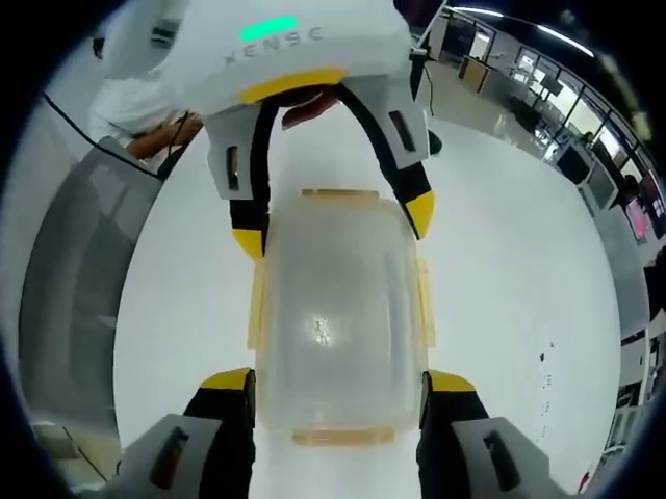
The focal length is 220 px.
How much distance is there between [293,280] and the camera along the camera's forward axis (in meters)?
0.190

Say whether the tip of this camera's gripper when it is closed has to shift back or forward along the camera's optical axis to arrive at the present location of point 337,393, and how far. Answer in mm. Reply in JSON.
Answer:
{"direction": "forward", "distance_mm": 28}

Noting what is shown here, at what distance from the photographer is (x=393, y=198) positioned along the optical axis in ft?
0.862

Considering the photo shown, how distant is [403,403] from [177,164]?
494mm

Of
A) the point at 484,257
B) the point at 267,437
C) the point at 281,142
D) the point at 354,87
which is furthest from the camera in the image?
the point at 281,142

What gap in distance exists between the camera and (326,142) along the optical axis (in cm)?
31.1

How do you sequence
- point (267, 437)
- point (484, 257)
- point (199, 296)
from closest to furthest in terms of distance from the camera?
point (267, 437) < point (199, 296) < point (484, 257)

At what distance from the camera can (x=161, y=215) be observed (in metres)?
0.252

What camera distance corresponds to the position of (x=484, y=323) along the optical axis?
0.199 metres

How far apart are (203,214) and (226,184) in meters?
0.171

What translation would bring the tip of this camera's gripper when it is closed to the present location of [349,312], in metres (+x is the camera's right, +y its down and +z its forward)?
(0.001, -0.016, 0.053)

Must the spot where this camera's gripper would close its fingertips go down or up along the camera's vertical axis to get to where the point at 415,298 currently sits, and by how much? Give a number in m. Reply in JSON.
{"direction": "up", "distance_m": 0.024}

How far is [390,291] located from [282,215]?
0.420ft

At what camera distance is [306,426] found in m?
0.143

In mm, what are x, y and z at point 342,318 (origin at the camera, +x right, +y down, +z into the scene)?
(7, 44, 179)

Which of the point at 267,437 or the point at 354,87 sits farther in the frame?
the point at 267,437

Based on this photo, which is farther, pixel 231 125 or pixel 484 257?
pixel 484 257

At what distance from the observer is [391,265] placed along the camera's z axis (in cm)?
19.9

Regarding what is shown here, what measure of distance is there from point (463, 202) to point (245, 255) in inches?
11.82

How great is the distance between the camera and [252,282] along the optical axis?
0.216 m

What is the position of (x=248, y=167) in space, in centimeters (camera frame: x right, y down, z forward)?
(-5.2, -5.8, 11.4)

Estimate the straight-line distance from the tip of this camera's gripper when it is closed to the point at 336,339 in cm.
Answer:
4.6

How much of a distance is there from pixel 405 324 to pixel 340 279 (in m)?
0.070

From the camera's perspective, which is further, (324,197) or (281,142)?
(281,142)

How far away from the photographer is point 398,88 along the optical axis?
3.09 inches

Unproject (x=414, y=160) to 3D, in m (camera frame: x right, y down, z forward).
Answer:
(0.047, -0.062, 0.112)

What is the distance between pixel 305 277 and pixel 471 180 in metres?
0.312
